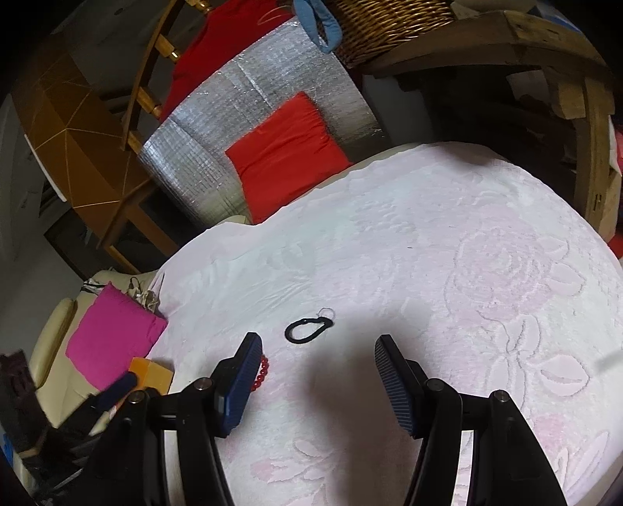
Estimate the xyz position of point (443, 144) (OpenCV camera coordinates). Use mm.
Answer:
(285, -288, 421)

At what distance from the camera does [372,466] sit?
0.152 metres

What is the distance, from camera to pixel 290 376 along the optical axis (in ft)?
0.877

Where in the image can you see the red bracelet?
(263, 373)

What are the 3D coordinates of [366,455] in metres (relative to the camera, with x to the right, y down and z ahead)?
(0.045, 0.158, 0.162)

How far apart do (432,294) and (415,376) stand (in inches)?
7.08

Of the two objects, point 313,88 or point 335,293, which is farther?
point 313,88

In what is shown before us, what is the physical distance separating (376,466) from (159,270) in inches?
39.68

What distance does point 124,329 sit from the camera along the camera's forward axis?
0.603 m

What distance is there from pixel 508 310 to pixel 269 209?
75.5cm

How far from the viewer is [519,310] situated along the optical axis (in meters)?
0.163

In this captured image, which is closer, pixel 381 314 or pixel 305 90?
pixel 381 314

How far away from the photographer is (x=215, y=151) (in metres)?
0.883

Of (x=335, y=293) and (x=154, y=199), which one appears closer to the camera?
(x=335, y=293)

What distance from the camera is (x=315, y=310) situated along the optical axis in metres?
0.314

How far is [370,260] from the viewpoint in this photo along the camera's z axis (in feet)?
1.056

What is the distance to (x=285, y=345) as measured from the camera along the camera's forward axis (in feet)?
0.992

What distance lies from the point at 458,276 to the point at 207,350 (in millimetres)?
424
